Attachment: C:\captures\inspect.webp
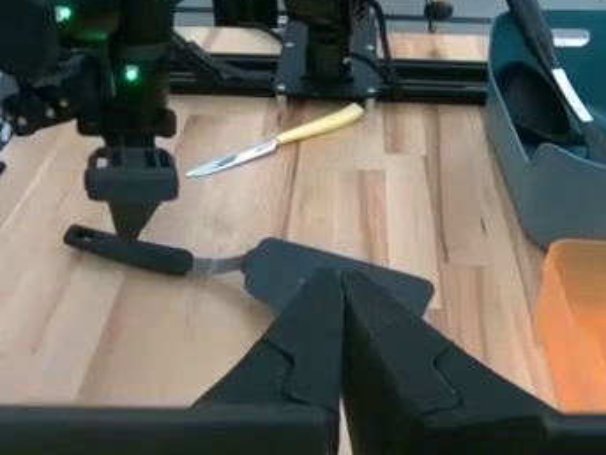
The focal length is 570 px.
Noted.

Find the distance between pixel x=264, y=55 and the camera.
73.9 cm
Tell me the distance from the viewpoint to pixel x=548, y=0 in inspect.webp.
289.3 cm
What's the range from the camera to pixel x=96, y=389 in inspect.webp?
42.7 cm
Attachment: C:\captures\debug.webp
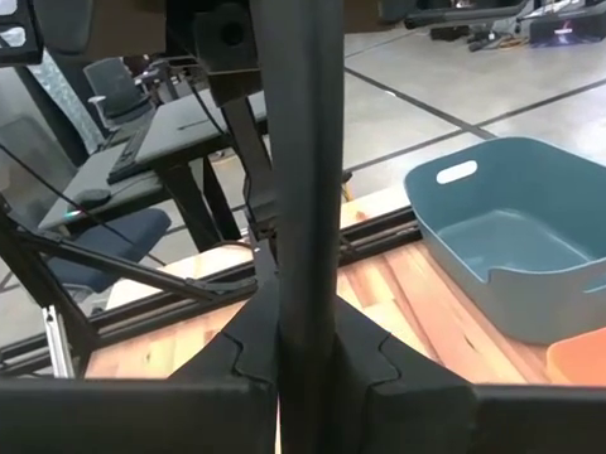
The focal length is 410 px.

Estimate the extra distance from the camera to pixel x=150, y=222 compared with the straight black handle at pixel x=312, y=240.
148.5 cm
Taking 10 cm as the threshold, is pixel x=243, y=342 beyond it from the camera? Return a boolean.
false
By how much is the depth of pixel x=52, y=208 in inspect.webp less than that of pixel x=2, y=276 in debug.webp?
234.8 cm
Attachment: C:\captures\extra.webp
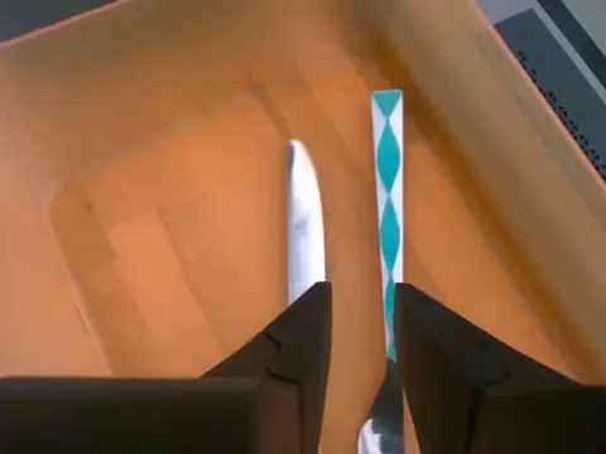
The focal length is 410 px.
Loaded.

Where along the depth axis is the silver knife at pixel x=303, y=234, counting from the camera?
17.4 cm
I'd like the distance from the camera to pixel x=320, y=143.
19.3 cm
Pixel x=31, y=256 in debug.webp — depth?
53.4 cm
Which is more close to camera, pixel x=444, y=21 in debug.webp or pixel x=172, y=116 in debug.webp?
pixel x=444, y=21 in debug.webp
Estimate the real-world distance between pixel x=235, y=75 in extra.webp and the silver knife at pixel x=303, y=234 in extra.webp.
7.5 cm
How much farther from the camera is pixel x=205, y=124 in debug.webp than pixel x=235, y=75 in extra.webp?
87.1 cm
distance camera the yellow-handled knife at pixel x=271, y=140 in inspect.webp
63.4 cm
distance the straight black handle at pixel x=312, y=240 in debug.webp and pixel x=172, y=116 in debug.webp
128.6 cm
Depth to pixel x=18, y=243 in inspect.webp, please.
53.1 cm
